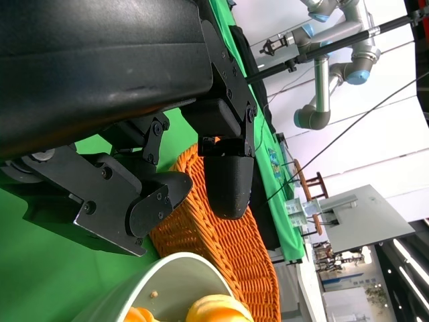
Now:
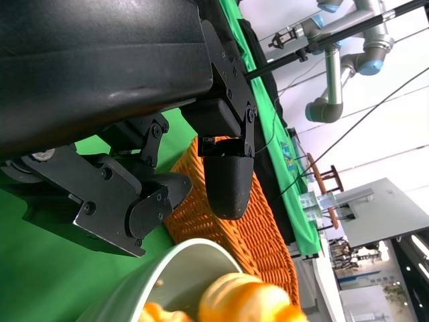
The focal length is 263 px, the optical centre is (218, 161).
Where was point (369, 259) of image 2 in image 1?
[352, 262]
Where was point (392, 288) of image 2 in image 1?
[374, 290]
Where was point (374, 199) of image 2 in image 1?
[357, 205]
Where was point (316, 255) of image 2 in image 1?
[300, 261]
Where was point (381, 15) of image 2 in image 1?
[367, 31]
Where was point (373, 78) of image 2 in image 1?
[359, 88]
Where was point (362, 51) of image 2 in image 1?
[350, 60]
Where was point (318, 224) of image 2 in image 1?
[303, 229]
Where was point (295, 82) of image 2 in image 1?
[285, 88]
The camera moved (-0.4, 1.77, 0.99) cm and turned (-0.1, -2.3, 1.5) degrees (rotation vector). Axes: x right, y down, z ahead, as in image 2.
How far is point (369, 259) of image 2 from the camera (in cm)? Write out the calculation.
Same point in image 1: (352, 262)
Lens distortion: small
Without the rotation = (352, 262) rotated by (0.1, 2.3, -1.5) degrees = (368, 260)
Shift in x = 368 - 369 = -1 px, too small to triangulate
Depth by eye ~ 456.0 cm
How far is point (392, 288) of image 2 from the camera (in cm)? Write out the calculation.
Same point in image 1: (374, 290)
Lens distortion: small
Without the rotation = (374, 290) rotated by (0.1, 2.3, -1.5) degrees = (392, 288)
Shift in x = 392 - 392 = 0 px, too small to triangulate
Depth by eye ~ 447.2 cm
